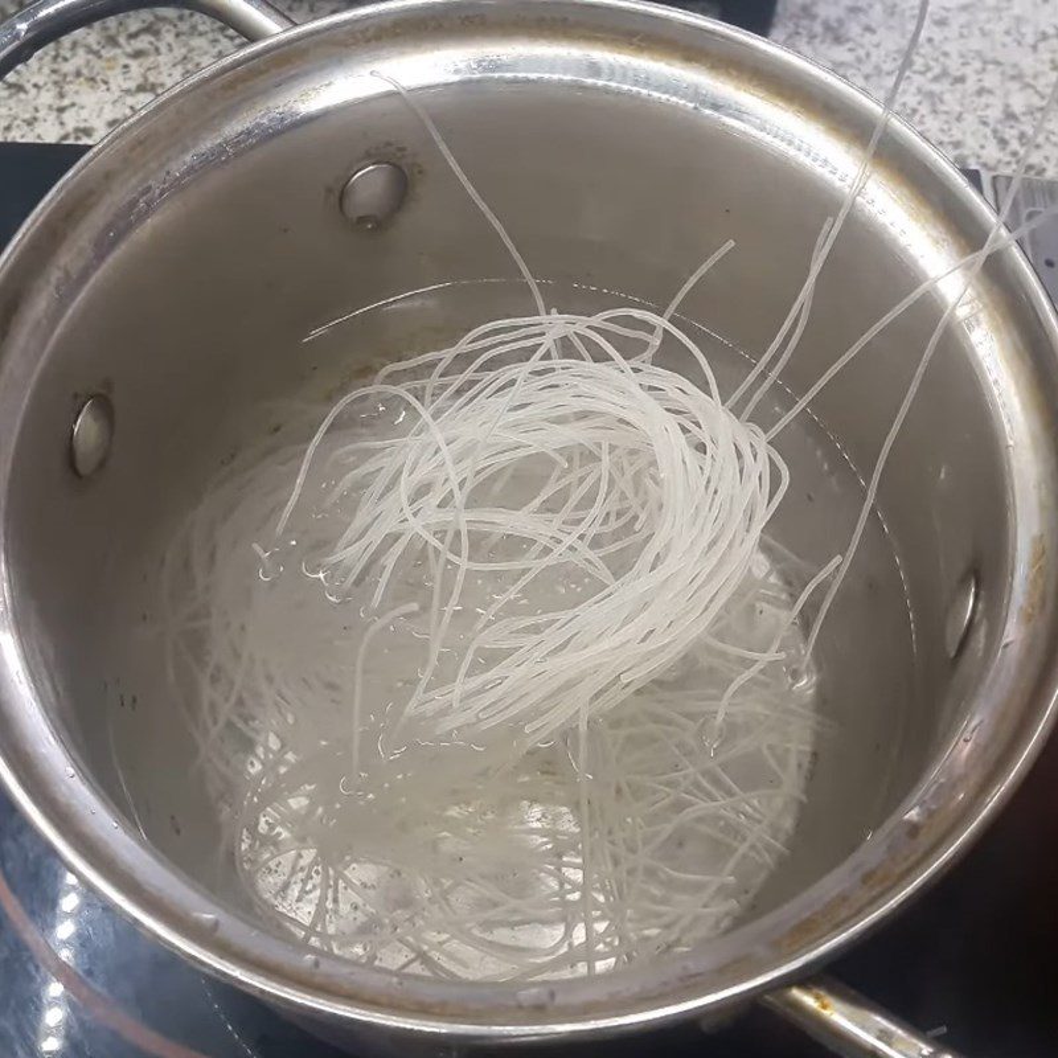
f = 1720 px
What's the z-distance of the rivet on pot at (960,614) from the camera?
0.297 meters
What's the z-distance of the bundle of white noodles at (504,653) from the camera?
0.334 meters
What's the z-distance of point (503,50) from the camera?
0.306 meters
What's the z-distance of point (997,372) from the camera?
0.283 meters
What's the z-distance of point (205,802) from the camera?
0.321 meters
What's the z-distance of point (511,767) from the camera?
0.326 meters
